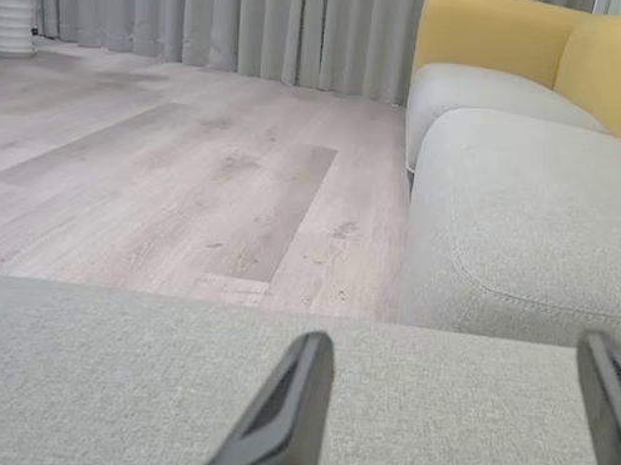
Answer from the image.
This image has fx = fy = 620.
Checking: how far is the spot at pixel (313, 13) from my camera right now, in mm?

3467 mm

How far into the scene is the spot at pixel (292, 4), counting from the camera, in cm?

346.9 cm

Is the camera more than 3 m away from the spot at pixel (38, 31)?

Yes

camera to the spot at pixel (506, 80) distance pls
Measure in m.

2.163 m

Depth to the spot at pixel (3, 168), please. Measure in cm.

167.6 cm

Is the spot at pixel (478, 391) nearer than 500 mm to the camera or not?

Yes

